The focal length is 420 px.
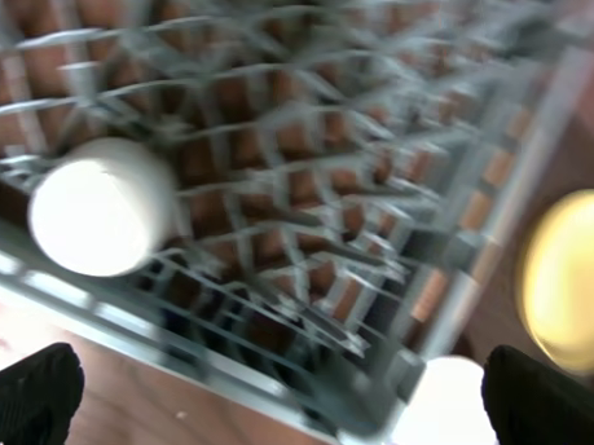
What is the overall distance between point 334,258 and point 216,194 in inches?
4.31

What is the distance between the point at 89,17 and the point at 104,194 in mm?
145

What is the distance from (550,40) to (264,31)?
0.743 feet

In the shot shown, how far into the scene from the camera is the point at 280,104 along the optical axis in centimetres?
32.2

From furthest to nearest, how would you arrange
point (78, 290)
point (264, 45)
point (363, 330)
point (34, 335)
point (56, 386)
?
point (363, 330), point (264, 45), point (34, 335), point (78, 290), point (56, 386)

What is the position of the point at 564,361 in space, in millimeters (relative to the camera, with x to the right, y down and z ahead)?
(285, 148, 460)

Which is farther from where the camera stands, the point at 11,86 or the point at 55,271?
the point at 11,86

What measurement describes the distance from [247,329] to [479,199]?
19.8 cm

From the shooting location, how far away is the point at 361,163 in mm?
351

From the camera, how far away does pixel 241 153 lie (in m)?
0.31

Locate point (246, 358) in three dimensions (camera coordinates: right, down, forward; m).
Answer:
(-0.037, 0.099, 0.305)

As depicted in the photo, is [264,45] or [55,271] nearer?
[55,271]

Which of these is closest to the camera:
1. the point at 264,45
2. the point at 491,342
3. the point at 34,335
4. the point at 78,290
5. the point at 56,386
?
the point at 56,386

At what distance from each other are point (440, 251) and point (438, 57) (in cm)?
17.2

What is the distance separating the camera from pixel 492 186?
1.023 feet

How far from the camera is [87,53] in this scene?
0.26 m

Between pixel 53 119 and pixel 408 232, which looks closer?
pixel 53 119

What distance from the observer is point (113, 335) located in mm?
203

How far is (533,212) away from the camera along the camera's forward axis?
443 mm

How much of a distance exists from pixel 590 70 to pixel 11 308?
0.59 metres

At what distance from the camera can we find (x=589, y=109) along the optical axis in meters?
0.47

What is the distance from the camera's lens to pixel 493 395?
0.09 m

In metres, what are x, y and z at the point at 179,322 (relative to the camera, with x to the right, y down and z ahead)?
(-0.081, 0.069, 0.284)
